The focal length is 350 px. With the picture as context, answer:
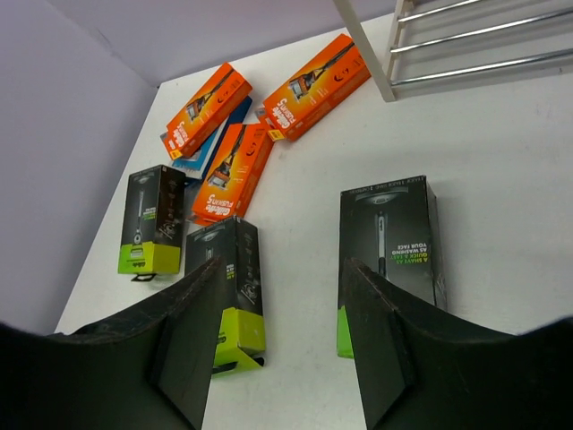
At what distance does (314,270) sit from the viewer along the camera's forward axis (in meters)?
0.456

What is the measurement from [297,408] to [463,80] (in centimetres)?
44.6

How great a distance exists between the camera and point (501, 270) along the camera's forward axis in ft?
1.117

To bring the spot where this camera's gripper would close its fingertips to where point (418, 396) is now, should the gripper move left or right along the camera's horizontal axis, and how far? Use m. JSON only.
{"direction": "right", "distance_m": 0.027}

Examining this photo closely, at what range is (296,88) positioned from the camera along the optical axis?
576 millimetres

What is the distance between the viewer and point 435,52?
481 mm

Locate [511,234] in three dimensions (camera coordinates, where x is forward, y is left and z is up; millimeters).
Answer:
(348, -226, -20)

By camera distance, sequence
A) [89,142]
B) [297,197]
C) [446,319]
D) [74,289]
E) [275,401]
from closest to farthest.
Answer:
1. [446,319]
2. [275,401]
3. [297,197]
4. [74,289]
5. [89,142]

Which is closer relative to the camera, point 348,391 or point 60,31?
point 348,391

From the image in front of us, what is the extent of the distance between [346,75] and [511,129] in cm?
24.1

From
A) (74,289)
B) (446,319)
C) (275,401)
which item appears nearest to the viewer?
(446,319)

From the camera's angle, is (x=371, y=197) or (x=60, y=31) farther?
(x=60, y=31)

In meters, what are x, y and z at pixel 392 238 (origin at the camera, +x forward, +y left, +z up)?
(0.357, -0.109, -0.025)

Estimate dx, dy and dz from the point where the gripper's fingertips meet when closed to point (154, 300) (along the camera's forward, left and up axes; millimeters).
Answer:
(-54, 32, -5)

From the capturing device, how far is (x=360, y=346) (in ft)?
0.367

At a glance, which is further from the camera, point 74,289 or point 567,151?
point 74,289

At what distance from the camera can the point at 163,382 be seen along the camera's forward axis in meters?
0.075

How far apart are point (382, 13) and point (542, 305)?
0.493m

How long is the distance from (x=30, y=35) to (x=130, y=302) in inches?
23.35

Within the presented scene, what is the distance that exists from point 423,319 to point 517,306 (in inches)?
12.24

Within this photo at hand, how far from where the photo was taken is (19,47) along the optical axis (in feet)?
2.333

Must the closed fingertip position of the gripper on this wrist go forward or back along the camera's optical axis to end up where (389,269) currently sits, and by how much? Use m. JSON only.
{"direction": "forward", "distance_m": 0.197}

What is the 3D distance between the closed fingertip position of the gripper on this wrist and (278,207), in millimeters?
385

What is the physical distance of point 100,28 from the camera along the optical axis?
2.588 feet

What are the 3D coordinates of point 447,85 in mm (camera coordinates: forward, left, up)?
(454, -211, 167)

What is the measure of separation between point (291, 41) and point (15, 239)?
69.0 cm

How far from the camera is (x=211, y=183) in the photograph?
0.605m
